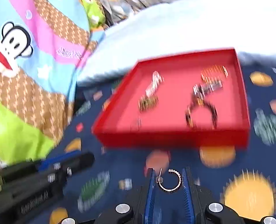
Say whether the spot at pixel (170, 149) sits closer to the lens than the spot at pixel (32, 171) does.
=> no
Say whether the spot at pixel (257, 46) sits closer to the lens than the spot at pixel (185, 0) does.
=> yes
Say whether the spot at pixel (119, 186) sits closer to the lens than the spot at pixel (130, 215) does.
=> no
Please report the distance between the lens and the spot at pixel (181, 39). Give it in inches.
=> about 19.3in
